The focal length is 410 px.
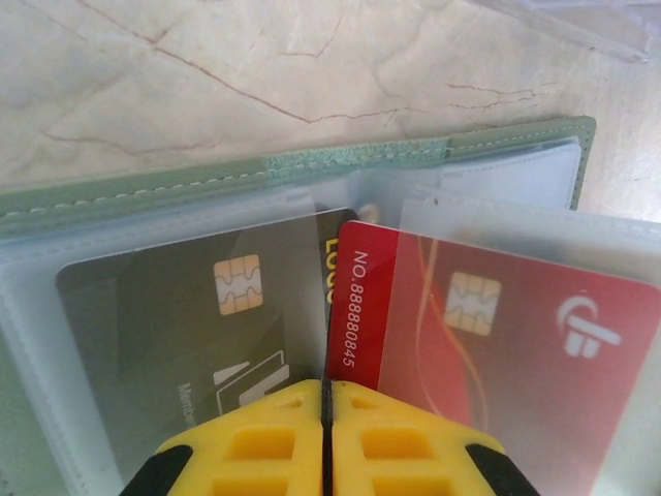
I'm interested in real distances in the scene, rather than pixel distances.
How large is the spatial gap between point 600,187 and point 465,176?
7.2cm

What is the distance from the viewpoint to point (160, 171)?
7.1 centimetres

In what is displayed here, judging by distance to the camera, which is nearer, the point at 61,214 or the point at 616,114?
the point at 61,214

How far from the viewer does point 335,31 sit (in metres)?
0.076

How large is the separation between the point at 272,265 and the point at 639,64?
13.1cm

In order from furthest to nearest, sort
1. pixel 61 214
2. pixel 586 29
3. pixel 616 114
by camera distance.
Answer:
1. pixel 616 114
2. pixel 586 29
3. pixel 61 214

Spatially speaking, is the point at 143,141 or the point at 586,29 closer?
the point at 143,141

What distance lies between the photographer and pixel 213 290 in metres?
0.076

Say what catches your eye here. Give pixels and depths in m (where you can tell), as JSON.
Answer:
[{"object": "dark grey card", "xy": [197, 331], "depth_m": 0.077}, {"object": "red card", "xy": [496, 342]}, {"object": "sage-green card holder", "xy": [311, 166], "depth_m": 0.084}]

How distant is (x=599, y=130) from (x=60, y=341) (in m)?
0.154

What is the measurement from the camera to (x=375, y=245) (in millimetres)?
84

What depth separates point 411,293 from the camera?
0.271 feet

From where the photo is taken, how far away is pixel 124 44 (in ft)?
0.203

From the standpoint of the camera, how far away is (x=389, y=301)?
0.281ft

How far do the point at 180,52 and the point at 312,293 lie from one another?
0.052 meters

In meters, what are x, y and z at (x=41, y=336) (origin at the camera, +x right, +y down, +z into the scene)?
(-0.047, 0.014, 0.066)

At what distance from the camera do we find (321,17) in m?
0.074

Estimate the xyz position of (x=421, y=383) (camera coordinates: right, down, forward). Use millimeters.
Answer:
(21, 28, 85)
